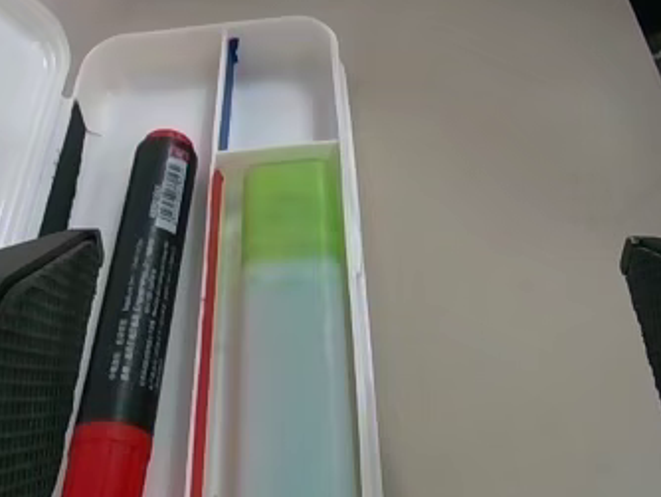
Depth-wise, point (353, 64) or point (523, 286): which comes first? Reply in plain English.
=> In this photo, of point (353, 64) and point (523, 286), the one closer to the camera is point (523, 286).
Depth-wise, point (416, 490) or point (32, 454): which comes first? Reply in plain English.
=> In this photo, of point (416, 490) and point (32, 454), the one closer to the camera is point (32, 454).
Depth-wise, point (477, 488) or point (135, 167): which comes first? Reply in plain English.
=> In this photo, of point (477, 488) and point (135, 167), the one closer to the camera is point (477, 488).
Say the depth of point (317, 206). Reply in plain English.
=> The distance between the lens and point (317, 206) is 20.4 cm.
